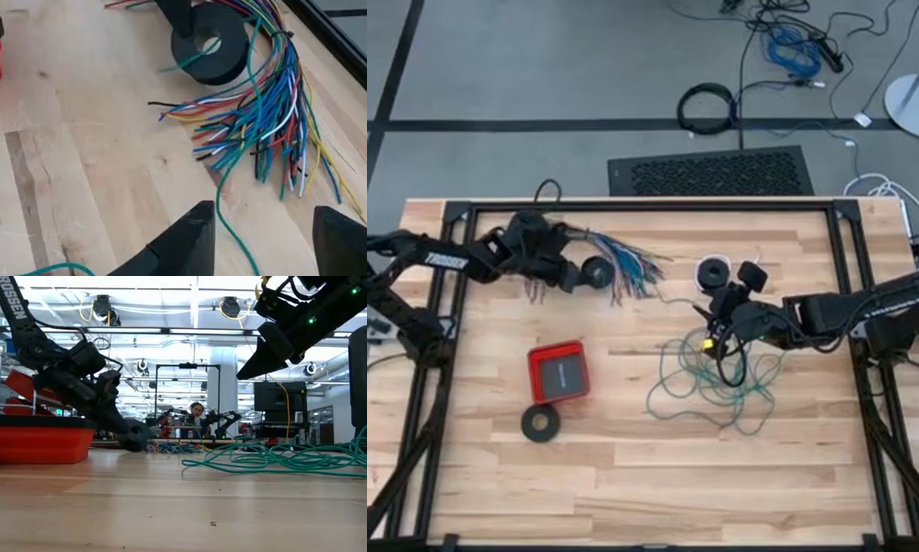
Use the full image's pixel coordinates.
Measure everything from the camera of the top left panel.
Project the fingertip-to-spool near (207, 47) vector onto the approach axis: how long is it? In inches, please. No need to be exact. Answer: 9 inches
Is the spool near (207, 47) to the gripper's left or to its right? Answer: Left
